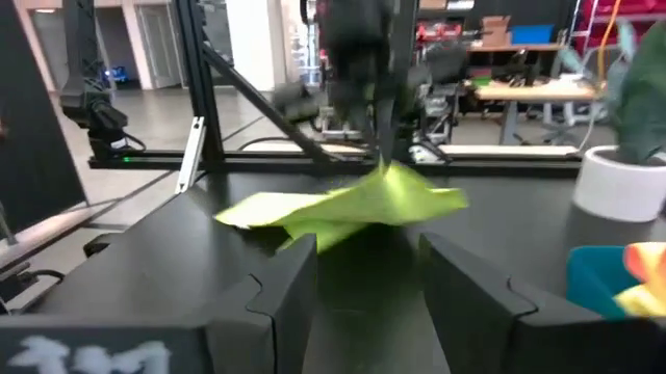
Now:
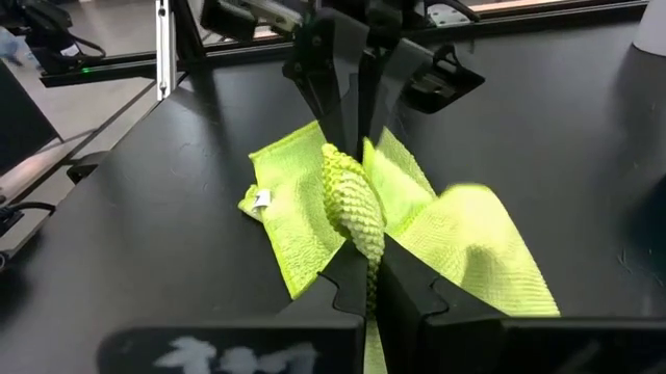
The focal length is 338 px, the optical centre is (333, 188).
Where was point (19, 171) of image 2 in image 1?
[41, 228]
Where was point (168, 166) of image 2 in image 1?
[165, 254]
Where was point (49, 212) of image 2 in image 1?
[58, 280]
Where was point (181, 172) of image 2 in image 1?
[174, 261]
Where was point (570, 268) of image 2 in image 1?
out of view
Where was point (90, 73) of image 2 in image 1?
[128, 162]
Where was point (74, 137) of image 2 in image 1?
[99, 203]
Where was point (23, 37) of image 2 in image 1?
[86, 130]
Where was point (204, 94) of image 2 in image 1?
[215, 193]
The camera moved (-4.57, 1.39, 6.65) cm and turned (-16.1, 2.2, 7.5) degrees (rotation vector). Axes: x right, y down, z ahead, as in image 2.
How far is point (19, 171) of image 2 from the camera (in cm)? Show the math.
Match in image 1: (41, 228)
Lens distortion: small
Corrected for the turn = (41, 228) rotated by (16.1, -2.2, -7.5) degrees = (22, 172)
Shift in x = 22 - 19 = 3 px, too small to triangulate
Estimated depth: about 204.5 cm
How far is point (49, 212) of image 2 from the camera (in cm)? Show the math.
Match in image 1: (58, 280)
Lens distortion: small
Corrected for the turn = (58, 280) rotated by (16.1, -2.2, -7.5) degrees = (58, 219)
Shift in x = 58 - 49 = 9 px, too small to triangulate
Estimated depth: about 29.3 cm
